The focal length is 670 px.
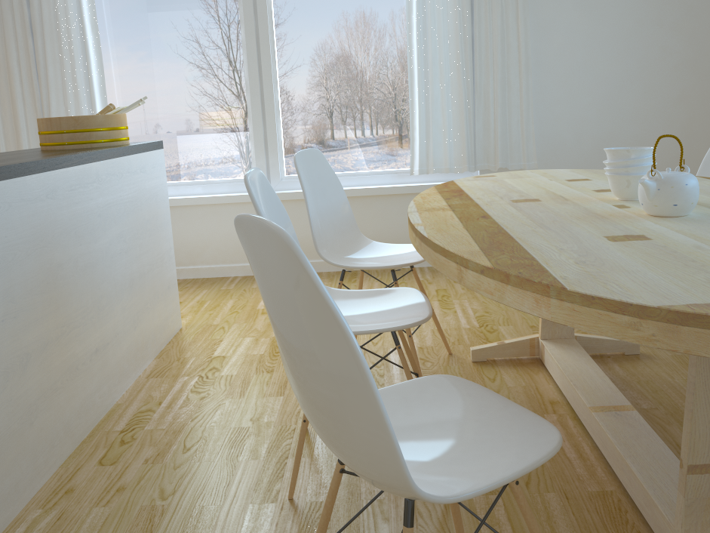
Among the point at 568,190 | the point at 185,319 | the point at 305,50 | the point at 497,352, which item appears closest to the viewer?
the point at 568,190

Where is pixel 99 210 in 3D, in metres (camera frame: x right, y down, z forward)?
(-0.95, -0.21, 2.48)

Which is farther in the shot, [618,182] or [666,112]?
[666,112]

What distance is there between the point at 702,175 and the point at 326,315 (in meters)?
2.53

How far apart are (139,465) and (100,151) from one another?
1152 millimetres

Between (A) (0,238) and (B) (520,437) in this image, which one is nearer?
(B) (520,437)

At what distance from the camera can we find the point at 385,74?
13.8ft

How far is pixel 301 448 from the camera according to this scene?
6.19ft

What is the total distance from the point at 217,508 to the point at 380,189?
267 centimetres

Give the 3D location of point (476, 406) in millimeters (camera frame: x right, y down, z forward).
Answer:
(238, 273, 1334)

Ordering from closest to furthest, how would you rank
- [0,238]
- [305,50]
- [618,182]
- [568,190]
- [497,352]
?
[0,238] < [618,182] < [568,190] < [497,352] < [305,50]

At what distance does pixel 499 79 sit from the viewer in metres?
3.99

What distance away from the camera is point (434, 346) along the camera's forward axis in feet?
9.74

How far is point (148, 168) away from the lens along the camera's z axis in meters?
3.01

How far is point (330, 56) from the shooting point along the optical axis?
4.18m

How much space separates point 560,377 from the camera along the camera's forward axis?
95.7 inches

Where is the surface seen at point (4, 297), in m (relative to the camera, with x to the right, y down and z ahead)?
(-0.96, 0.08, 1.85)

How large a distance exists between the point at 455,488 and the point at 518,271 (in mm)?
433

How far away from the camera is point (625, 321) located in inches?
42.1

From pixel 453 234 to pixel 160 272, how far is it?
6.15 feet

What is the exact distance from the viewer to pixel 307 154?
2660 millimetres

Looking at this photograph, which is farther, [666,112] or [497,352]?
[666,112]

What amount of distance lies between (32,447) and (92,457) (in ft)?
0.78
